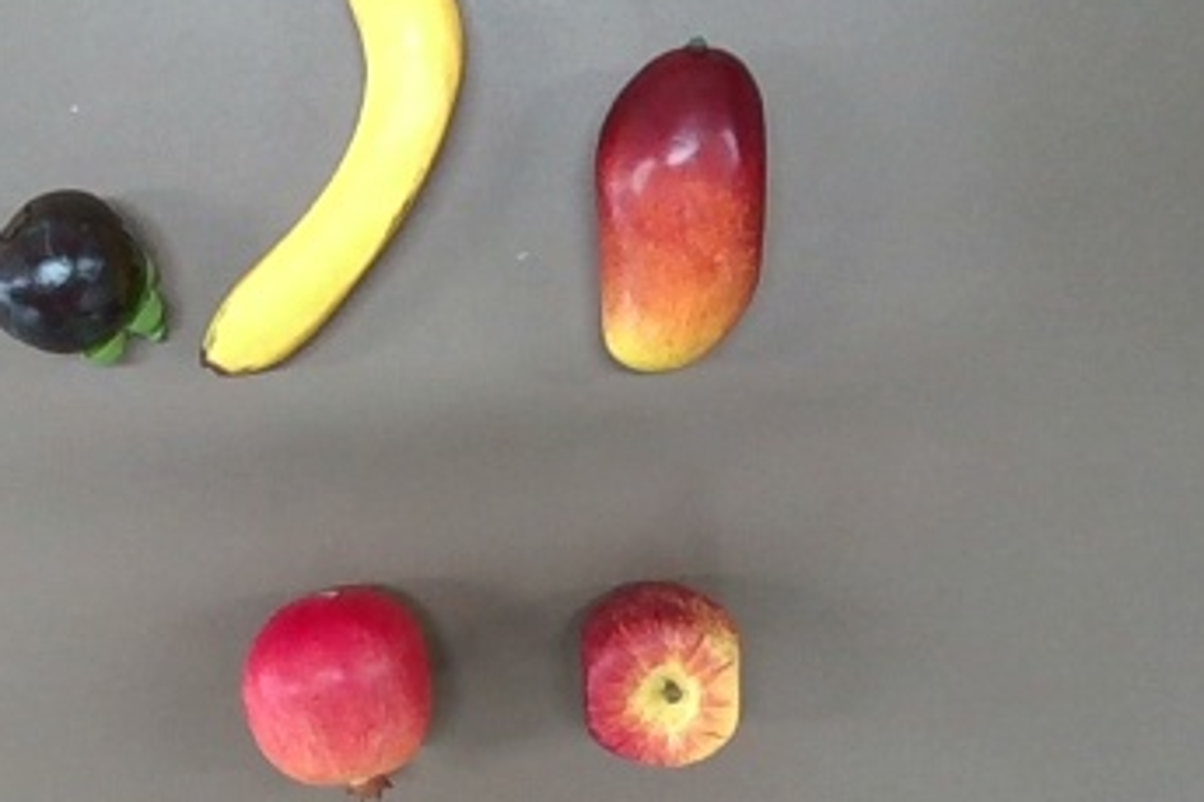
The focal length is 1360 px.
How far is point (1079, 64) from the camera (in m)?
0.521
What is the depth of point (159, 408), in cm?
56.6
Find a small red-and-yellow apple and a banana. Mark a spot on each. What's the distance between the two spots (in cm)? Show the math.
Small red-and-yellow apple: at (659, 646), depth ~ 52.2 cm
Banana: at (404, 5), depth ~ 49.8 cm
Difference across the image ~ 25.9 cm
Depth difference = 52.2 - 49.8 = 2.4 cm
Distance = sqrt(difference across the image**2 + depth difference**2) = sqrt(25.9**2 + 2.4**2) = 26.0 cm
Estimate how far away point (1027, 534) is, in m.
0.561
